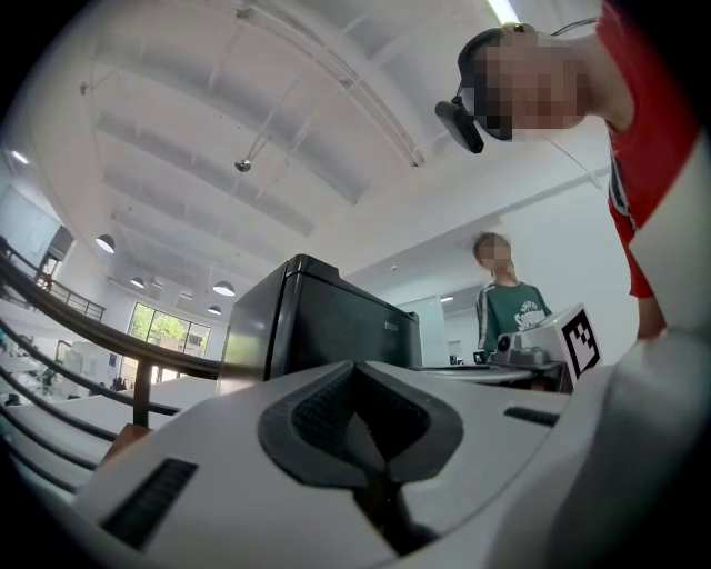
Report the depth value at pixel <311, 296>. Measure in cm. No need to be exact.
20
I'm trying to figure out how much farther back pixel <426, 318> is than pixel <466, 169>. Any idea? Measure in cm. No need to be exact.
192
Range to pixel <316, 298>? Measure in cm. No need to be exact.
20
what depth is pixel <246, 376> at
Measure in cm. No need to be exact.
20
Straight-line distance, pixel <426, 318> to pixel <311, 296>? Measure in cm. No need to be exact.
367
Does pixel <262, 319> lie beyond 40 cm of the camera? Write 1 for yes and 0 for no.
0
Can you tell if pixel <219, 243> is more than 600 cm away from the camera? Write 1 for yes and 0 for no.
0
